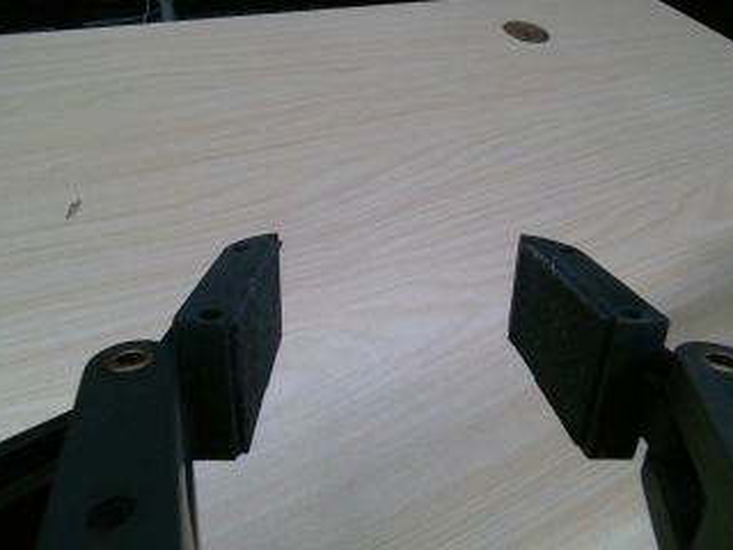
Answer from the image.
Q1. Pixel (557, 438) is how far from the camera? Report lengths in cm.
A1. 23 cm

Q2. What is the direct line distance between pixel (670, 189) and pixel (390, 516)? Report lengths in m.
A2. 0.32 m

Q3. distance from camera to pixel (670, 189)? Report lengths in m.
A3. 0.37 m

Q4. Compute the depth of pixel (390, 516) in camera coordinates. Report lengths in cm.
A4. 20 cm

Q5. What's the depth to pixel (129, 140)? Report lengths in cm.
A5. 32 cm

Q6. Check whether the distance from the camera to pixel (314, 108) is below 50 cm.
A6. yes

